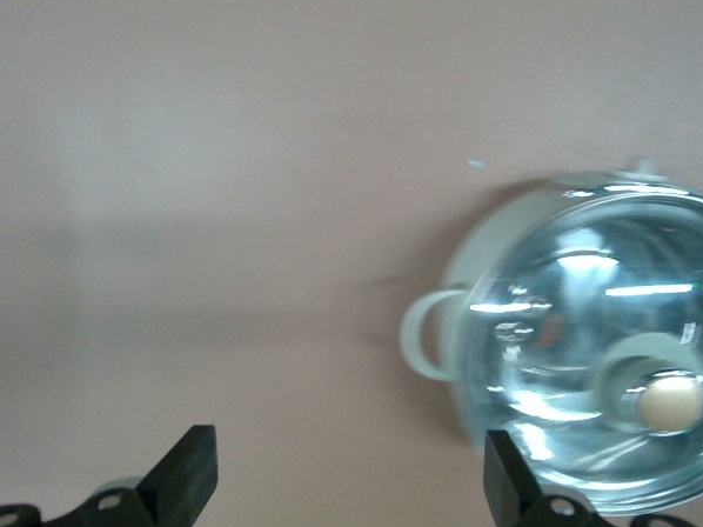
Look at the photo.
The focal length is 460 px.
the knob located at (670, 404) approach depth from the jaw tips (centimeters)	10.6
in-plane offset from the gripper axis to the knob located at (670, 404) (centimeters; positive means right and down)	(18.5, 2.1)
